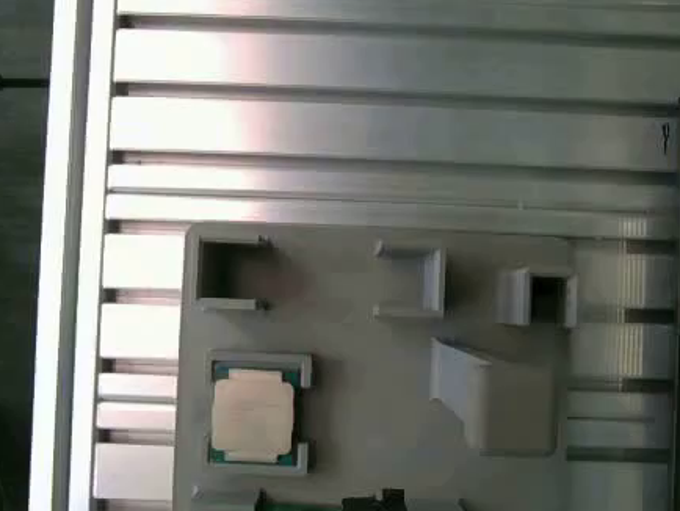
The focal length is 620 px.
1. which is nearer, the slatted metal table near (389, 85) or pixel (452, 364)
Pixel (452, 364)
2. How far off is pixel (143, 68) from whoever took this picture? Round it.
36cm
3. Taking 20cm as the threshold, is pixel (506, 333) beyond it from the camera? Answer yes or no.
Yes
